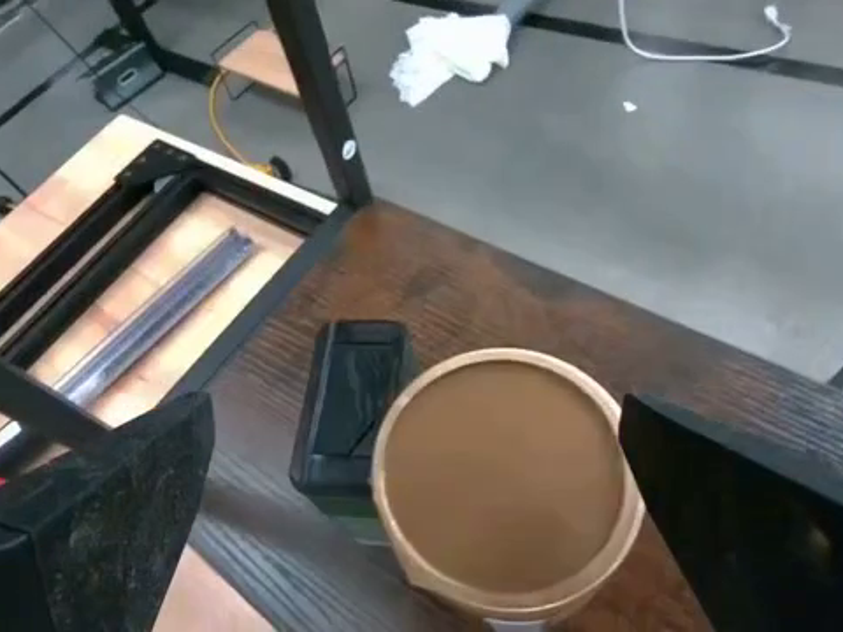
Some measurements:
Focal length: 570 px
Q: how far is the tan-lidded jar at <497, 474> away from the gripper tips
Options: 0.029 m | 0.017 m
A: 0.029 m
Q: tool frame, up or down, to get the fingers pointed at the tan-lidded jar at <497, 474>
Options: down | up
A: down
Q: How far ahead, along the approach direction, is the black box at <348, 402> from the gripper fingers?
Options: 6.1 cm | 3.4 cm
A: 6.1 cm
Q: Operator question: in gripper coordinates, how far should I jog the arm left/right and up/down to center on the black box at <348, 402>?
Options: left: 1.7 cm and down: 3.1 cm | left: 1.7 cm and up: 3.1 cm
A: left: 1.7 cm and down: 3.1 cm
